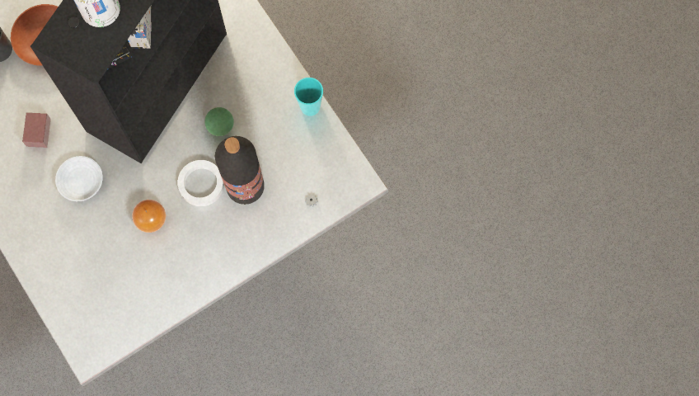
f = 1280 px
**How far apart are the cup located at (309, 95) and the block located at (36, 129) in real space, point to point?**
0.63 meters

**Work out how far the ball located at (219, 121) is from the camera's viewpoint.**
2.91 meters

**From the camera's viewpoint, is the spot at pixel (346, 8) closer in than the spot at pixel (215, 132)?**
no

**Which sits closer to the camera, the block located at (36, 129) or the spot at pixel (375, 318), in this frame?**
the block located at (36, 129)

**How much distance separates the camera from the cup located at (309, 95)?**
2.97 meters

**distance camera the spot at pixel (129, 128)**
2.79 meters

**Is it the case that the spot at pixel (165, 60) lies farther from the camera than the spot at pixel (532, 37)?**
no

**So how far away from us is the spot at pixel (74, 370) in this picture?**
2.82 meters

